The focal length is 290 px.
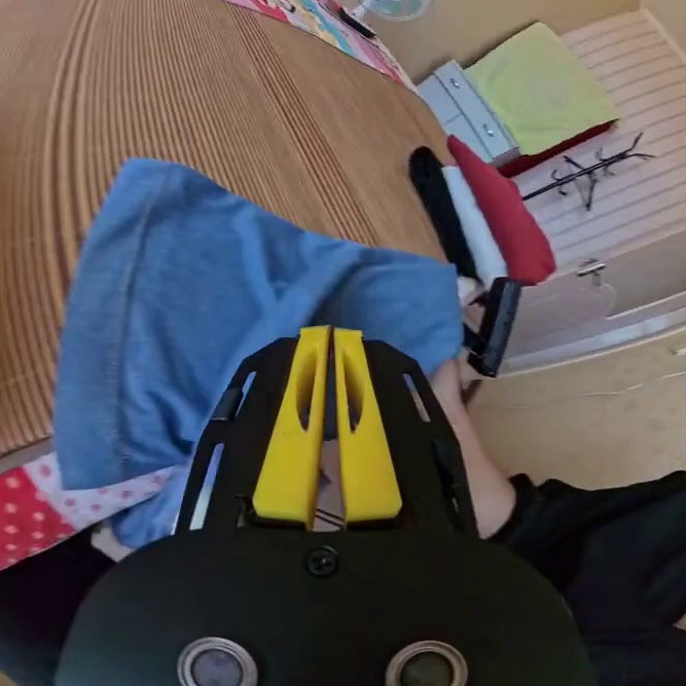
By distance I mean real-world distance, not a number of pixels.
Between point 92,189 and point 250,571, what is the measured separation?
0.317m

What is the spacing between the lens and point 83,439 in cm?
14.8

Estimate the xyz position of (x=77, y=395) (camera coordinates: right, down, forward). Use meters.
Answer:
(-0.189, 0.039, 0.154)

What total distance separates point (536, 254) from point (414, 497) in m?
0.807

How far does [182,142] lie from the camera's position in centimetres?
26.1

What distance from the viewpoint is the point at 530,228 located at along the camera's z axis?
0.655m

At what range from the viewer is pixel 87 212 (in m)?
0.181

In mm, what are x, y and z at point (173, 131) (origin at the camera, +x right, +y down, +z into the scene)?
(-201, -251, 254)

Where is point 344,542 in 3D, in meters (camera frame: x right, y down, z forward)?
(0.000, 0.039, 0.050)

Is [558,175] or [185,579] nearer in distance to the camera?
[185,579]

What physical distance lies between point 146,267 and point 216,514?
22.9cm

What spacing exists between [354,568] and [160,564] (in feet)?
0.127

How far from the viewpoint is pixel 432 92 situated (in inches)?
78.49

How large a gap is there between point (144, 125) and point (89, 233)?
0.168m

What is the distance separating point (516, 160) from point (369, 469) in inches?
118.45

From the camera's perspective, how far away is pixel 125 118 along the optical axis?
21.3 cm

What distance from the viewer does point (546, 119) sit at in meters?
1.693

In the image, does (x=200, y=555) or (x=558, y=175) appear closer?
(x=200, y=555)

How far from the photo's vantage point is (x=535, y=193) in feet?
7.161

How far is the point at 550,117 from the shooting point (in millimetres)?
1662
